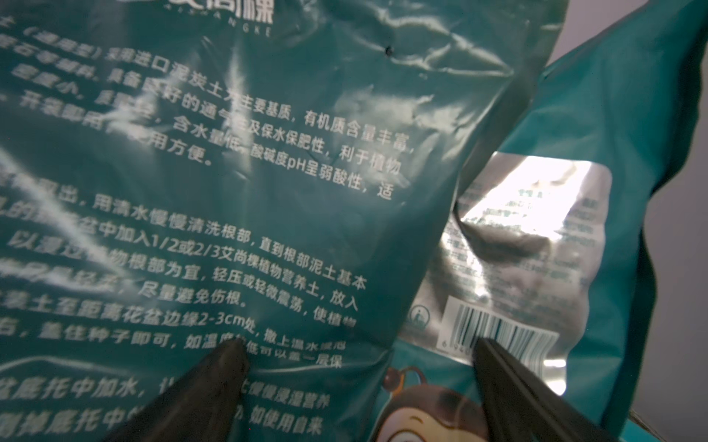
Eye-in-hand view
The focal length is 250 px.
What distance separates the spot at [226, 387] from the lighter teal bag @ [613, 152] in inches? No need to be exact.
6
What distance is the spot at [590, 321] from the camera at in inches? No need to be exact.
4
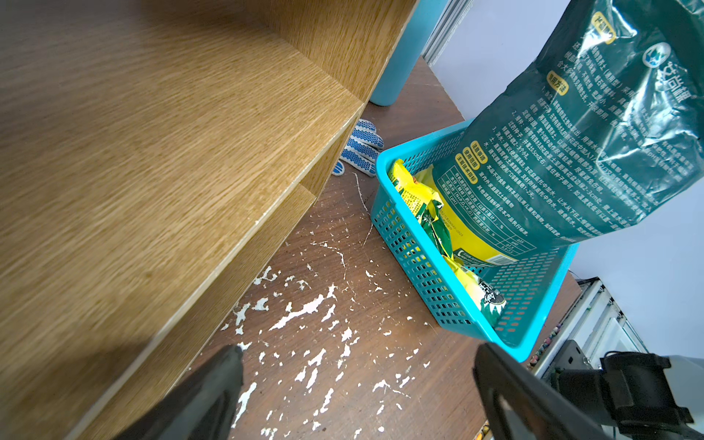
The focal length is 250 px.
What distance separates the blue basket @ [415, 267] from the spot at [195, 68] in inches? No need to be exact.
12
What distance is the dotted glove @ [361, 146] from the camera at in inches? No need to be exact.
17
